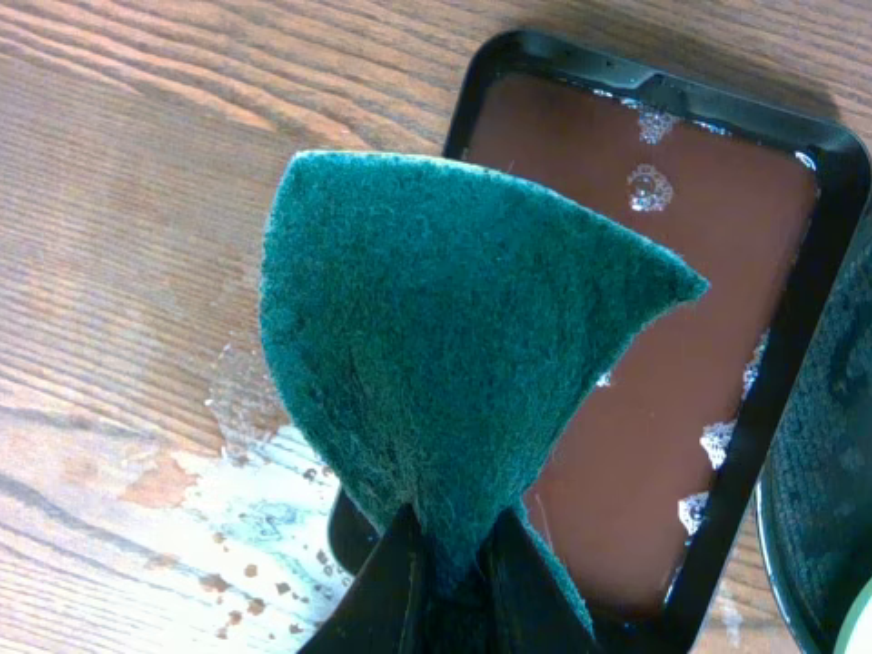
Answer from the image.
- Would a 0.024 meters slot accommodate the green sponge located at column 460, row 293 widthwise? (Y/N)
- N
